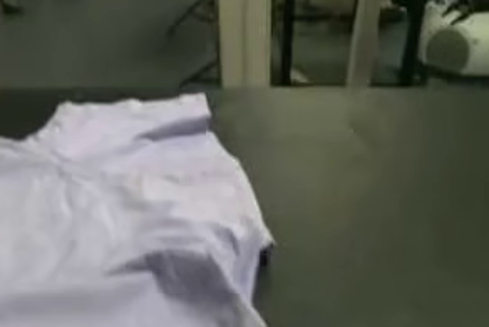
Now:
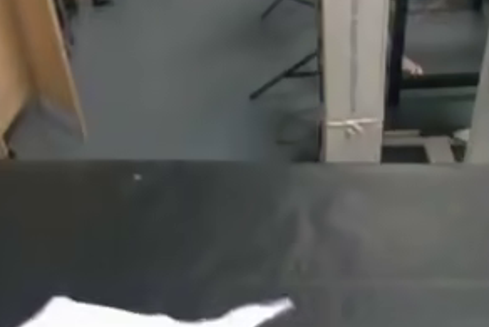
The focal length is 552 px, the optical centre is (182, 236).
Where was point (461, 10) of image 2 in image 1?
[340, 34]
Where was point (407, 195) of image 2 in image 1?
[266, 101]
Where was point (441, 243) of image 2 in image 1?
[284, 124]
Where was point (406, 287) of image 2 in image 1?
[260, 144]
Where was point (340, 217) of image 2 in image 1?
[222, 113]
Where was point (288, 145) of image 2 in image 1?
hidden
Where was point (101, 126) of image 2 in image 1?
hidden
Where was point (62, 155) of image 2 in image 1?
out of view
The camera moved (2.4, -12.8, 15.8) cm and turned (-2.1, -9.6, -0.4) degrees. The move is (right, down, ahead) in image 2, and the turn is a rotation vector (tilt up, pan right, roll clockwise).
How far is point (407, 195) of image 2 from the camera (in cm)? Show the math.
Match in image 1: (266, 101)
Lens distortion: small
Corrected for the turn = (266, 101) rotated by (2.1, 9.6, 0.4) degrees = (367, 74)
Disparity in y = 74 - 195 = -121 px
Pixels from centre = 74 - 236 = -162 px
Depth = (focal length * move down - pixels from centre * move ahead) / disparity = (552 * (-12.8) - (-162) * 15.8) / (-121) = (-7065.6 - (-2559.6)) / (-121) = -4506 / (-121) = 37.2 cm
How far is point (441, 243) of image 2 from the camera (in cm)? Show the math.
Match in image 1: (284, 124)
Lens distortion: small
Corrected for the turn = (284, 124) rotated by (2.1, 9.6, 0.4) degrees = (386, 98)
Disparity in y = 98 - 243 = -145 px
Pixels from centre = 98 - 236 = -138 px
Depth = (focal length * move down - pixels from centre * move ahead) / disparity = (552 * (-12.8) - (-138) * 15.8) / (-145) = (-7065.6 - (-2180.4)) / (-145) = -4885.2 / (-145) = 33.7 cm
